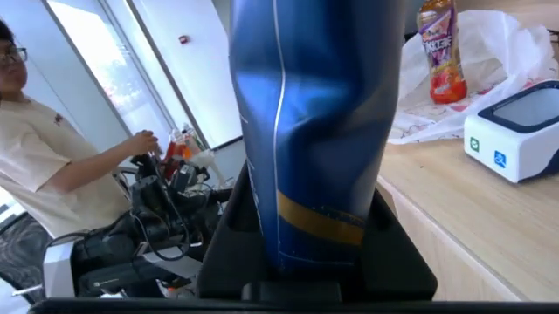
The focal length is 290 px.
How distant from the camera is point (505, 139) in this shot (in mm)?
312

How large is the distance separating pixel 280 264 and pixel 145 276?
2.048 feet

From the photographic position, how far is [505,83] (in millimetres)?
431

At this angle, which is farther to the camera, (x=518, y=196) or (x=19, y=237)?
(x=19, y=237)

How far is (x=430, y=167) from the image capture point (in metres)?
0.417

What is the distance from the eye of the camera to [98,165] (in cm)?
101.6

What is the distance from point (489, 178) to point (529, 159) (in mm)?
52

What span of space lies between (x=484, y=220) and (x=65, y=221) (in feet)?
4.067

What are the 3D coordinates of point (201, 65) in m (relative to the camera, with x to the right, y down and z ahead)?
(-0.970, -1.173, 3.599)

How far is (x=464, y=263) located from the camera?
11.08 inches

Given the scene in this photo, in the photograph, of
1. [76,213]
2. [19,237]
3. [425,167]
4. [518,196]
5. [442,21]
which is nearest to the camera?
[518,196]

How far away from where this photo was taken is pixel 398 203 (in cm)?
41.1

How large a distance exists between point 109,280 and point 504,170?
718 millimetres

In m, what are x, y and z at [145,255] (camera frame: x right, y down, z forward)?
(-0.267, 0.196, 0.572)

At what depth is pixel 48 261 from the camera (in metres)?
0.599

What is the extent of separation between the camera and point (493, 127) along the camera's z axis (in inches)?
13.11

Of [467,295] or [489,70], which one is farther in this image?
[489,70]

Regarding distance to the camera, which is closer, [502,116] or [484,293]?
[484,293]

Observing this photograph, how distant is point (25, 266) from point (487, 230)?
1.980 metres

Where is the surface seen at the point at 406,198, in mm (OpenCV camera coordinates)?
(175, 55, 386)

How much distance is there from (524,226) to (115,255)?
0.677m

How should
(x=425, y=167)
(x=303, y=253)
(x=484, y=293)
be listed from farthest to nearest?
(x=425, y=167) → (x=484, y=293) → (x=303, y=253)

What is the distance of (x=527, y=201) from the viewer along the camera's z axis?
0.300 meters
